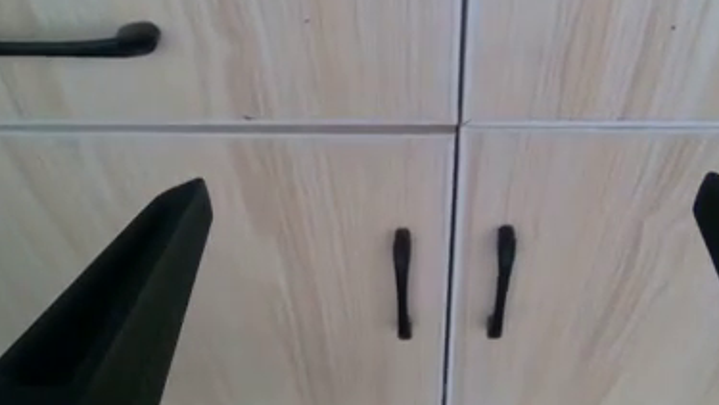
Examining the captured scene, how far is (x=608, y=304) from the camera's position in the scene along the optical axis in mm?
558

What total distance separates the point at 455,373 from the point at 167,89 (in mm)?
419

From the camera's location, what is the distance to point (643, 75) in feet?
1.233

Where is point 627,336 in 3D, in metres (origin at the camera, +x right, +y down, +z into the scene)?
(0.265, 0.132, 0.602)

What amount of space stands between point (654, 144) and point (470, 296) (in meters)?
0.205

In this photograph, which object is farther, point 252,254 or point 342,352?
point 342,352

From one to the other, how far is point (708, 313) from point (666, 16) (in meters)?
0.344

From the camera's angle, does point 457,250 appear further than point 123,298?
Yes

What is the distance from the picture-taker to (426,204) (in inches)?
17.99

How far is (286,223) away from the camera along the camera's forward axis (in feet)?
1.560

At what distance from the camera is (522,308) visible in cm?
56.0

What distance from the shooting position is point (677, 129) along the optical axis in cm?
40.7

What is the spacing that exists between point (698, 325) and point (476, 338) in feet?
0.707

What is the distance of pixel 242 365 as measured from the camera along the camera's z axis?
2.153ft

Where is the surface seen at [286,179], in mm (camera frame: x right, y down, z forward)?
(-49, -15, 441)

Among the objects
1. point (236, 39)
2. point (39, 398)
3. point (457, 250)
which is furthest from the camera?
point (457, 250)

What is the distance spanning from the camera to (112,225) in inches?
19.07

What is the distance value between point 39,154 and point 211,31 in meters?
0.162

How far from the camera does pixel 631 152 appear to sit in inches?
16.67

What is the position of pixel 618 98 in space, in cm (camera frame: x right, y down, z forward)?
(16.3, -6.5, 39.0)

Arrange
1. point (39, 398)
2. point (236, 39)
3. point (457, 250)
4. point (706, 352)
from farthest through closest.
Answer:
1. point (706, 352)
2. point (457, 250)
3. point (236, 39)
4. point (39, 398)

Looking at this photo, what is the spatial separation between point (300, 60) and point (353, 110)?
0.155ft

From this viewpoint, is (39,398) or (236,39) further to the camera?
(236,39)
